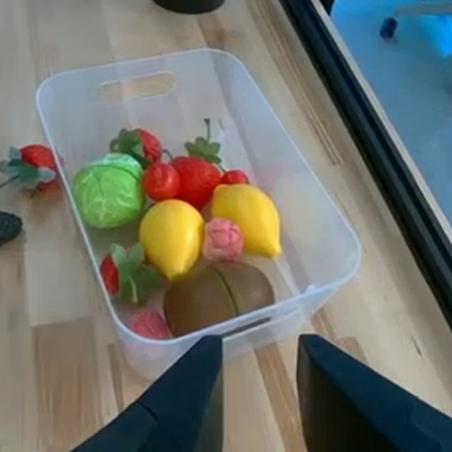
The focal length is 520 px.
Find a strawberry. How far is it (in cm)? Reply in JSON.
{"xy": [135, 143], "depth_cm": 36.4}
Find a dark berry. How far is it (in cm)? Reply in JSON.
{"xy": [0, 225], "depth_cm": 33.6}
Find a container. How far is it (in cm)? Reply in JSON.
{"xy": [156, 95], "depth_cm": 38.9}
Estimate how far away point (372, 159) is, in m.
0.420
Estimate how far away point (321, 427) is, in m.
0.087
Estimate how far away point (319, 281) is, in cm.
34.3
